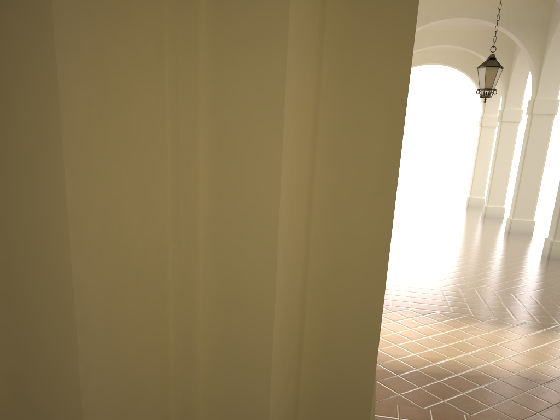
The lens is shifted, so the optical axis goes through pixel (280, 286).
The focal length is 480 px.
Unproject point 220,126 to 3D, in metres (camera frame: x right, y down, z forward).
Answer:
(-0.21, -0.58, 1.73)

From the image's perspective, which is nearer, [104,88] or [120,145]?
[104,88]

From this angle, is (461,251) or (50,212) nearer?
(50,212)

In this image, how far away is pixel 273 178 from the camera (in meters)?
1.74

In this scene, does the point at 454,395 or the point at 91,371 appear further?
the point at 454,395

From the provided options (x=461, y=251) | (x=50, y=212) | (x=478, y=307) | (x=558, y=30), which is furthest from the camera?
(x=558, y=30)

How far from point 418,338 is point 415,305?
4.63 feet

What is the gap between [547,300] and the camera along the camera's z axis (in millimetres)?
8113

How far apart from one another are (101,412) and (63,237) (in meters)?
0.51

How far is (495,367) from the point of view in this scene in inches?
213

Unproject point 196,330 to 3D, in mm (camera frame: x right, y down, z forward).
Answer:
(-333, 173, 1900)

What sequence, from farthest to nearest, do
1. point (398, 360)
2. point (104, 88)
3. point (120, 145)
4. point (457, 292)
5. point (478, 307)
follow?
point (457, 292) → point (478, 307) → point (398, 360) → point (120, 145) → point (104, 88)

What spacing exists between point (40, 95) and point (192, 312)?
978mm

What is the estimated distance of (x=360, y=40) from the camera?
246cm

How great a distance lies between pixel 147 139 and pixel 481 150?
23.1 metres

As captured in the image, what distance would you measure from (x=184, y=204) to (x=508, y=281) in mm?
8897

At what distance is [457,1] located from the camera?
13.9 m

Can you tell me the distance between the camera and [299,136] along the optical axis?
6.67ft

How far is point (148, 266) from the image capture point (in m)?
1.52

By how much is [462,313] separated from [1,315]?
22.9 ft

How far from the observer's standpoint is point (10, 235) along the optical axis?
114 centimetres

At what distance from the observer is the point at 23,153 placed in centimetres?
107

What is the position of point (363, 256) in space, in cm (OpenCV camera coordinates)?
(48, -17, 275)
